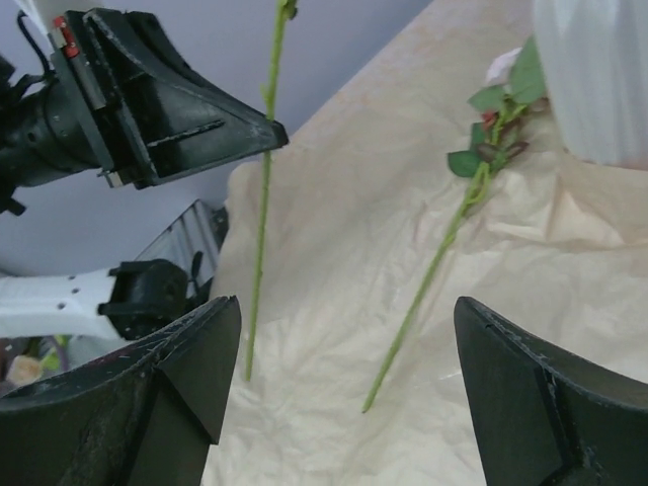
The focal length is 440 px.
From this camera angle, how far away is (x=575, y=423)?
0.066 m

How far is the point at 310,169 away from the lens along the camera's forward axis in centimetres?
64.6

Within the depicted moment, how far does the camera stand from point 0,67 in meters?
0.282

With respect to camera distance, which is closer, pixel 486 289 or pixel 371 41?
pixel 486 289

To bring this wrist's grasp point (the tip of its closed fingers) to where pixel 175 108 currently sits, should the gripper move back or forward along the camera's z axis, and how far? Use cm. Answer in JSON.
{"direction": "forward", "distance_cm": 11.6}

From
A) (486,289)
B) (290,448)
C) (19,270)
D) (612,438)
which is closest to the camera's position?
(612,438)

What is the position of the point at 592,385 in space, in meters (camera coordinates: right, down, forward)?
(0.047, 0.025, 0.073)

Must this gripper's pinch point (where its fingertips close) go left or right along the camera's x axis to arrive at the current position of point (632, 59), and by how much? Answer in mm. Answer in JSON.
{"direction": "right", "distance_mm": 165}

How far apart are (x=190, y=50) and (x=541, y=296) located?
0.588m

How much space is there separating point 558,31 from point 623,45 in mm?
34

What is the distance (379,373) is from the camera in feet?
1.353

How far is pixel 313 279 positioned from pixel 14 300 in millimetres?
307

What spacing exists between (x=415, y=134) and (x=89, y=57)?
1.281 ft

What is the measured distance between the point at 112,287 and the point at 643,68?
1.596ft

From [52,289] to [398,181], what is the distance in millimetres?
393

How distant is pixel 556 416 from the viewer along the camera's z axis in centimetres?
7.3

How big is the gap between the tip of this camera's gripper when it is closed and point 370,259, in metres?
0.343

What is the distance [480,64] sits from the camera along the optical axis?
54.3 centimetres

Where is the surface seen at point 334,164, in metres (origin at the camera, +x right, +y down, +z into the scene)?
(0.016, -0.110, 0.616)

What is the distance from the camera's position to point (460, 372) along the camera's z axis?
0.336 metres

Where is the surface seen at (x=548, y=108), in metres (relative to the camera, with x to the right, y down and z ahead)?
(0.225, -0.135, 0.422)

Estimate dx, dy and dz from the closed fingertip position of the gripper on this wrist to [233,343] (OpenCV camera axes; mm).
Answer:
(-36, 11, -5)

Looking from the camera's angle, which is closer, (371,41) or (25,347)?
(371,41)

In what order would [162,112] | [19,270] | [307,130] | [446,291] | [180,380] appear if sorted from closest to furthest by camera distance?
1. [180,380]
2. [162,112]
3. [446,291]
4. [307,130]
5. [19,270]

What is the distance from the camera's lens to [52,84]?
0.276 metres

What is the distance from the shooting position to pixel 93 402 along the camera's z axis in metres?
0.070

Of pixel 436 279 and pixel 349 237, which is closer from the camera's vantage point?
pixel 436 279
